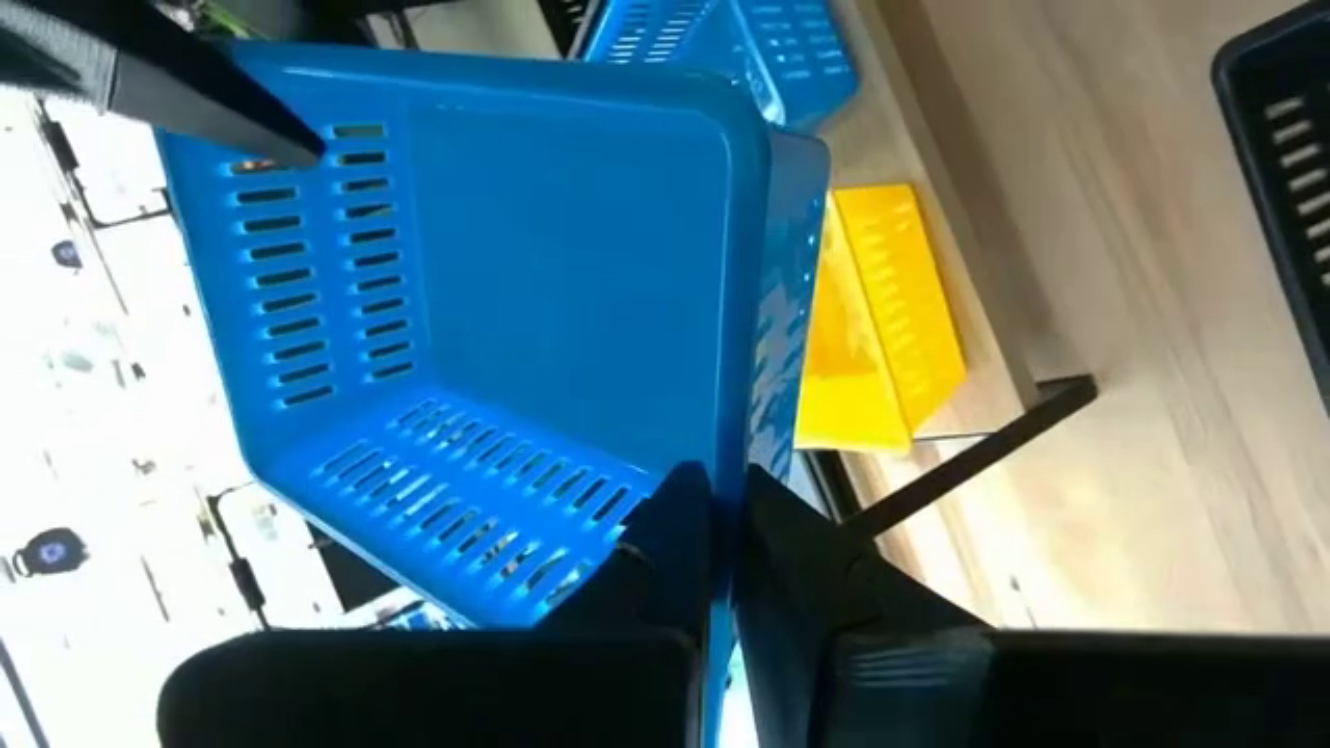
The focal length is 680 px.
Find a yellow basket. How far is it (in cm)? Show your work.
Position in the image: (884, 366)
Opposite edges: (873, 448), (909, 189)
Apparent size = √((909 − 873)² + (448 − 189)²) = 261 px
Physical size ≈ 11.1 cm
Distance = focal length × physical size ÷ apparent size = 680 × 11.1 ÷ 261 = 28.9 cm
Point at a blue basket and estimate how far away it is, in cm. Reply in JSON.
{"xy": [763, 42], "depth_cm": 25.6}
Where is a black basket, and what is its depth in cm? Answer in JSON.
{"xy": [1272, 65], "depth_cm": 17.9}
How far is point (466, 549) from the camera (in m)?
0.169
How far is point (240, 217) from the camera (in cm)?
17.2
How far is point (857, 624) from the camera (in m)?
0.059
